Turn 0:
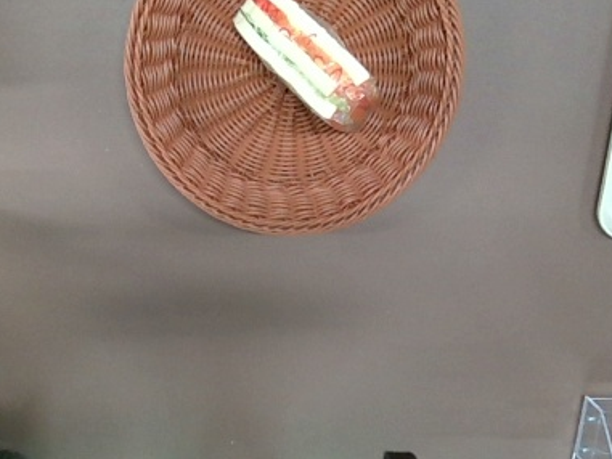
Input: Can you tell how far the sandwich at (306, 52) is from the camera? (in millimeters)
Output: ~501mm
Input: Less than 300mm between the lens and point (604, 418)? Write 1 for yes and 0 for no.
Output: 0
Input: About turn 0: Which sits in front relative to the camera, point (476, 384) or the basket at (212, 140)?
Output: The basket at (212, 140)
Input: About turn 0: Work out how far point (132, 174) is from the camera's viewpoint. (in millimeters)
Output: ~609mm
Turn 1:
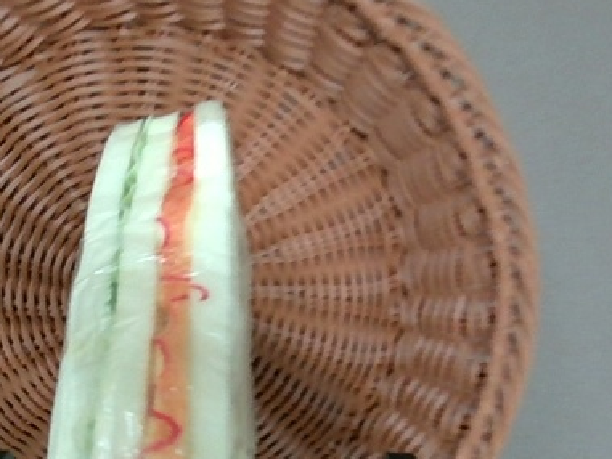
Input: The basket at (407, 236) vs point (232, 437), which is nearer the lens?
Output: Point (232, 437)
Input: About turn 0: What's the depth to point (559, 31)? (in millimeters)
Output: ~612mm
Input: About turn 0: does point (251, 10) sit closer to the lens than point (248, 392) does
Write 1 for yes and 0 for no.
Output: 1
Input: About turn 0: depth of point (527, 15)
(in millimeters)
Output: ~606mm
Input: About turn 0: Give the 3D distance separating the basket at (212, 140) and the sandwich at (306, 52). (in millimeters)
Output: ~141mm
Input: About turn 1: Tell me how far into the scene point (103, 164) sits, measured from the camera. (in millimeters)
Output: ~224mm
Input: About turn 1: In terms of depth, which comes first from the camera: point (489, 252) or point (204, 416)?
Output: Point (204, 416)
